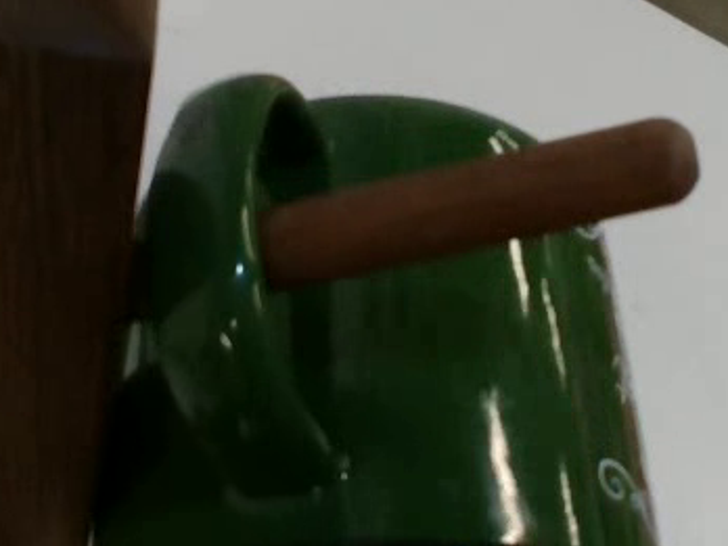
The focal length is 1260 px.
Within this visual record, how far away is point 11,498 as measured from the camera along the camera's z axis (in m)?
0.15

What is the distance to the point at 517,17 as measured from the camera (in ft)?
1.99

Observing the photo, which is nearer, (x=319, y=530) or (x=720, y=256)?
(x=319, y=530)

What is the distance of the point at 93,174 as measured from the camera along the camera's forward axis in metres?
0.10

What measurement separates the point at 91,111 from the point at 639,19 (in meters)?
0.56

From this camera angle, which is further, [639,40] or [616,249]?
[639,40]

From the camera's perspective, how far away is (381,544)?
0.447ft

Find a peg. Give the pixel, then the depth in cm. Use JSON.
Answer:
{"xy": [478, 201], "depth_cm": 12.5}

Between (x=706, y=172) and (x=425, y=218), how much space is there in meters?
0.47

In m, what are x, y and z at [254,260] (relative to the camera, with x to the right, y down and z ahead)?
(-0.011, -0.001, 0.130)

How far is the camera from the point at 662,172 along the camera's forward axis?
0.394ft

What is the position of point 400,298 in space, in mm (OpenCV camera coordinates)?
(4, 3, 149)

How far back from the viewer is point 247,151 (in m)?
0.13

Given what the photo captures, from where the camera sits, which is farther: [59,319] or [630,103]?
[630,103]

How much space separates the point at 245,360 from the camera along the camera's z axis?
129mm

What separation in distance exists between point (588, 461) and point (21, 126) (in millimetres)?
82

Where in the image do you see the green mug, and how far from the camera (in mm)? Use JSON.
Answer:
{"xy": [423, 375], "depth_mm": 146}

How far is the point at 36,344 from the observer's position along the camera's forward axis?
4.77 inches

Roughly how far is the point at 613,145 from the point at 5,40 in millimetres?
58
